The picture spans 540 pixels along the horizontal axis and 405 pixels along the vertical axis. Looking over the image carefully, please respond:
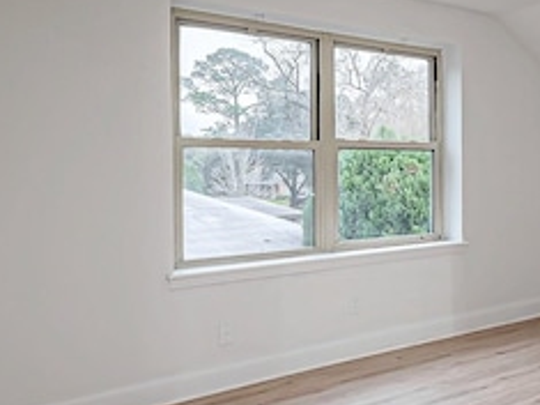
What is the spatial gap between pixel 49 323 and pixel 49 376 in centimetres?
24

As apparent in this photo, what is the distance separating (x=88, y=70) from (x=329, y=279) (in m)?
1.74

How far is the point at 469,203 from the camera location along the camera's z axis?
14.5 ft

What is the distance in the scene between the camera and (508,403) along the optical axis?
3.12 metres

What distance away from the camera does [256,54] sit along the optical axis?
3848 mm

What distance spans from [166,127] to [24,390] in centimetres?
135

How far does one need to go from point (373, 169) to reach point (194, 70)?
1317 mm

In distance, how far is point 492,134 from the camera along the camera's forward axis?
4.51m

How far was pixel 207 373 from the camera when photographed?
143 inches

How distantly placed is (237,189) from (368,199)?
917 millimetres

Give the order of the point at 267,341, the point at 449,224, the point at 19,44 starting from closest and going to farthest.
the point at 19,44 → the point at 267,341 → the point at 449,224

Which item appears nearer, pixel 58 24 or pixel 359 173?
pixel 58 24

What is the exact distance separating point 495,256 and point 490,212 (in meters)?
0.33

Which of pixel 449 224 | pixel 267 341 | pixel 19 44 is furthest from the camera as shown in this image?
pixel 449 224

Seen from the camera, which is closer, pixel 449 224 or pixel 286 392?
pixel 286 392

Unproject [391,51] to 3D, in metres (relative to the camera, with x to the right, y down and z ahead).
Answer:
(0.83, -1.03, 4.26)

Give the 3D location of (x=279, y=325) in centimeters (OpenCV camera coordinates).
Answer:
(9, 70, 381)

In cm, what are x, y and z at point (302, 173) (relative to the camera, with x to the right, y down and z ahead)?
(22, -18, 401)

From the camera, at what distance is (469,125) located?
4405 millimetres

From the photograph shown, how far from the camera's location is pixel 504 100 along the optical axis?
4.54 meters

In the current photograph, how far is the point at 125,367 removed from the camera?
3460mm

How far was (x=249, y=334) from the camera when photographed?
3.74m
